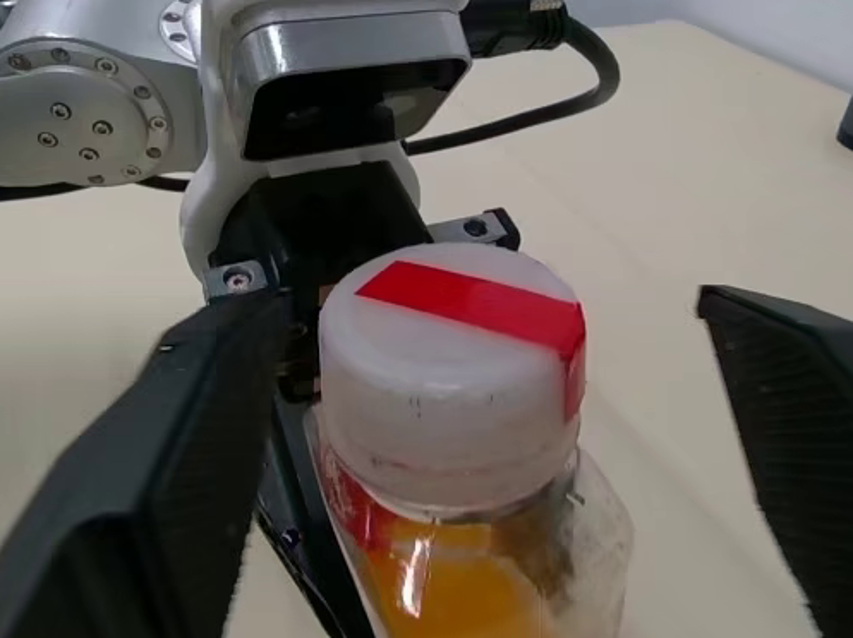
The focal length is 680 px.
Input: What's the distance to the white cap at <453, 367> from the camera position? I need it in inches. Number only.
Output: 3.5
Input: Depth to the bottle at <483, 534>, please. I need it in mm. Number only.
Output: 97
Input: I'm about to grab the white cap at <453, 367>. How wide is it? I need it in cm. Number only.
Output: 3.7
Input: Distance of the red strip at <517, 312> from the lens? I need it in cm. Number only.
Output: 9.7
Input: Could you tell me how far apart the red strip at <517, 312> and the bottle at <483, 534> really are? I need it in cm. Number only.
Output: 3.2
